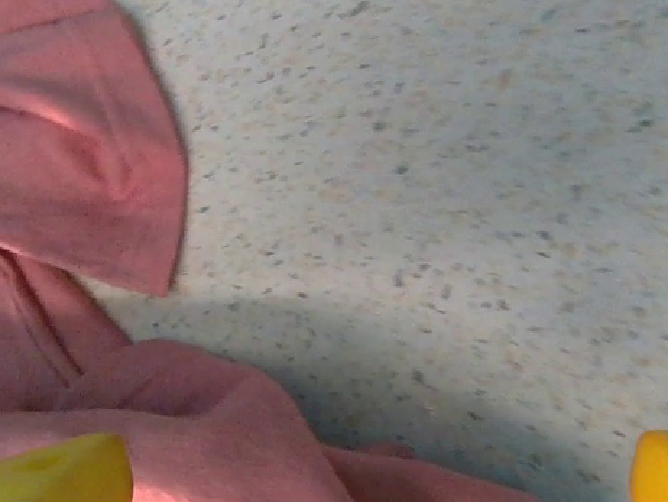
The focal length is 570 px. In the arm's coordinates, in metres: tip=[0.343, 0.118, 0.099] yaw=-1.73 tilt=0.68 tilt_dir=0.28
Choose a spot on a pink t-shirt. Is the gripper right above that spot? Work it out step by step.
Pink t-shirt: pixel (45, 181)
Going straight down, the gripper lands at: (469, 402)
Error right in the picture ≈ -0.162 m
Error up in the picture ≈ 0.081 m
Picture right, in the arm's axes = (cos(yaw), sin(yaw)) = (cos(-1.73), sin(-1.73)) = (-0.159, -0.987)
Picture up, in the arm's axes = (-sin(yaw), cos(yaw)) = (0.987, -0.159)
Move = error right × picture right + error up × picture up = -0.162 × (-0.159, -0.987) + 0.081 × (0.987, -0.159) = (0.106, 0.147) m
Goal = tip + move = (0.343, 0.118) + (0.106, 0.147) = (0.449, 0.265) m
Length of the move = √(0.106² + 0.147²) = 0.181 m
Lined up (within 0.02 m)? 0.181 ≥ 0.02, so no
